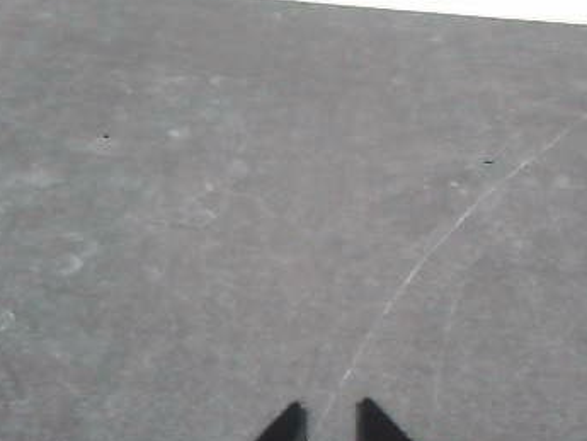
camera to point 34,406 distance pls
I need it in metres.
0.274 metres.
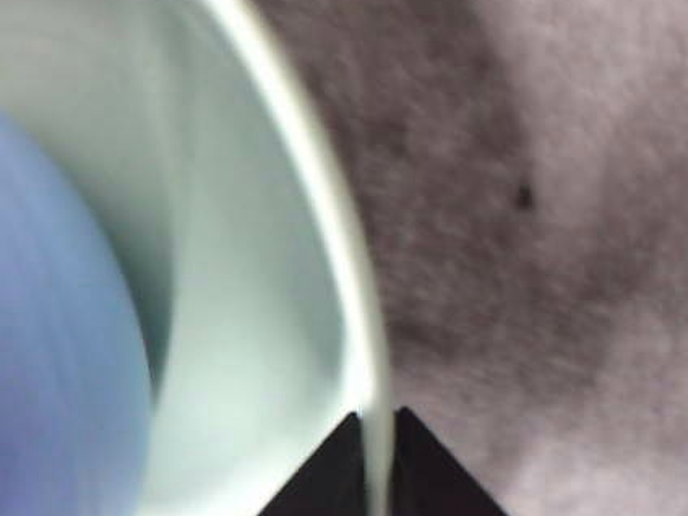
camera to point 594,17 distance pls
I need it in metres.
0.108 metres.
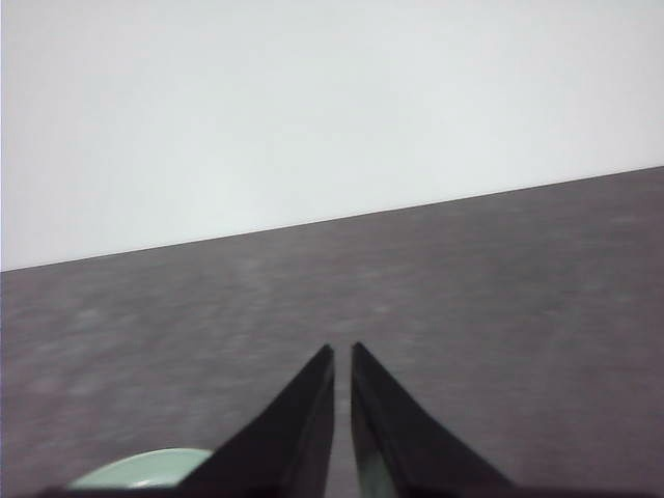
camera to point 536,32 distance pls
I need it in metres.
0.601 metres.
